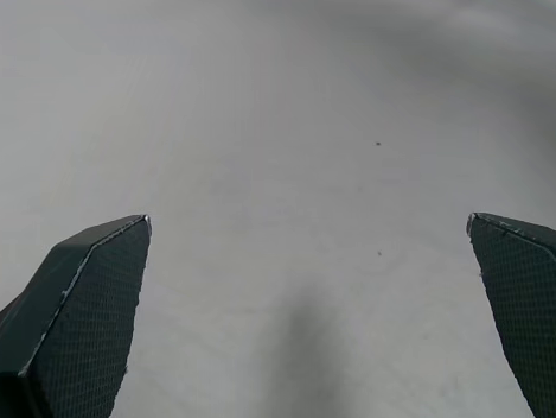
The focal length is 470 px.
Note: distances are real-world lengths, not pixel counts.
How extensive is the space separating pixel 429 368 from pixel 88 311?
100 mm

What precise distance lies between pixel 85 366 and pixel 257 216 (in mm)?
108

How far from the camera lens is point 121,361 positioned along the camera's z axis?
0.276 feet

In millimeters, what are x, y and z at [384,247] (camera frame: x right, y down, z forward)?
(37, 14, 166)

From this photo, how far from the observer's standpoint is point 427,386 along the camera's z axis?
0.430 feet

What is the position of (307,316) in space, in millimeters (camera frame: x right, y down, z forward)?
(9, 33, 145)

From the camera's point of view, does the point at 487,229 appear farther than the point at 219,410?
No

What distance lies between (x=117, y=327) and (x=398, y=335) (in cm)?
8.9

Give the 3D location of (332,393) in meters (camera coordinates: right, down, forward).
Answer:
(0.015, 0.050, 0.128)

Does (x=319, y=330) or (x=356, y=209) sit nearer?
(x=319, y=330)

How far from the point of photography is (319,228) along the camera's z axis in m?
0.171

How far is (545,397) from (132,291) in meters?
0.075

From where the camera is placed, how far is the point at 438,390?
13.0cm

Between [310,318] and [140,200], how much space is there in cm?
8.4

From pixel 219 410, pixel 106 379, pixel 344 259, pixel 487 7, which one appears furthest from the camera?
pixel 487 7

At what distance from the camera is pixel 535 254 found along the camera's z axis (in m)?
0.079

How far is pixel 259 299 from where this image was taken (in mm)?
149

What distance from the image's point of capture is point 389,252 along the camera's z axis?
164mm

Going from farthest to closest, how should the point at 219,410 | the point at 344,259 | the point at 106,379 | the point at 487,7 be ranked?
the point at 487,7 → the point at 344,259 → the point at 219,410 → the point at 106,379

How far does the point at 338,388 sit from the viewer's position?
0.129 m

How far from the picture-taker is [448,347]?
14.0 cm

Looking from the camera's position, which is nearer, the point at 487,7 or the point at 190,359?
the point at 190,359

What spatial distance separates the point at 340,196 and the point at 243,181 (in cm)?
3.9
